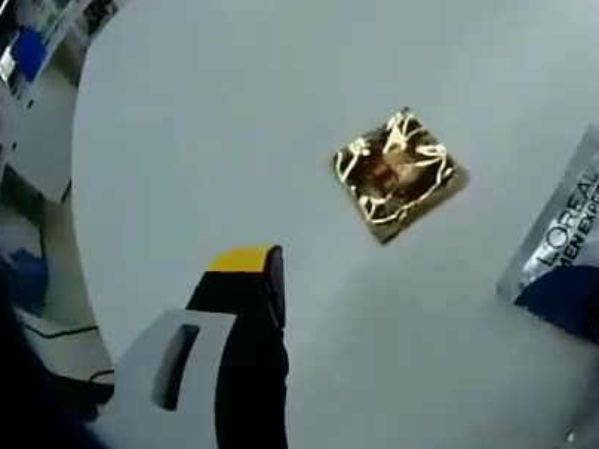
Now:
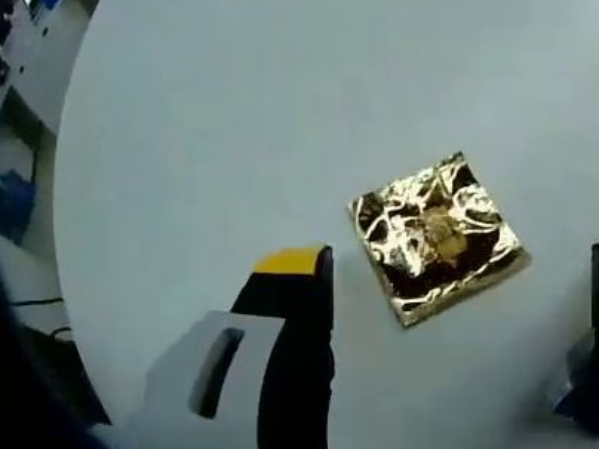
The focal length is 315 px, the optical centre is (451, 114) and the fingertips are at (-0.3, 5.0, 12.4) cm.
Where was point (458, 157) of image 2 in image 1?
[406, 111]
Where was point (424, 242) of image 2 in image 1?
[388, 175]
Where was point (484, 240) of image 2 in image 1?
[432, 168]
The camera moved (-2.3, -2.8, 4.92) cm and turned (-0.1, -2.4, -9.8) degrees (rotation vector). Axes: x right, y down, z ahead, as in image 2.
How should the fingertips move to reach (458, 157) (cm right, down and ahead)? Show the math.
In image 1: (406, 111)
Lens distortion: small
With the camera's turn undone = (406, 111) rotated by (0.1, 2.4, 9.8) degrees = (421, 104)
Shift in y = 104 - 157 = -53 px
Pixels from centre = 104 - 114 = -10 px
Depth = (focal length × move down - pixels from centre × move ahead) / shift = (315 × (-2.8) - (-10) × 4.92) / (-53) = (-882 - (-49.2)) / (-53) = -832.8 / (-53) = 15.7 cm
Right of the camera = (x - centre x) × depth / focal length = (458 - 451) × 15.7 / 315 = 0.3 cm
Down from the camera = (y - centre y) × depth / focal length = (157 - 114) × 15.7 / 315 = 2.1 cm
Offset = (right, down, depth) - fingertips = (0.3, 2.1, 15.7) - (-0.3, 5.0, 12.4) = (0.6, -2.9, 3.3) cm
Is that point where the fingertips would close? no
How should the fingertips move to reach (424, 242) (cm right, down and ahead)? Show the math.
In image 1: (388, 175)
Lens distortion: too large to triangulate
Estimated depth ≈ 13.0 cm
Right of the camera ≈ -1.2 cm
Down from the camera ≈ 5.6 cm
Offset = (right, down, depth) - fingertips = (-1.2, 5.6, 13.0) - (-0.3, 5.0, 12.4) = (-0.9, 0.6, 0.6) cm
Is that point where the fingertips would close? maybe
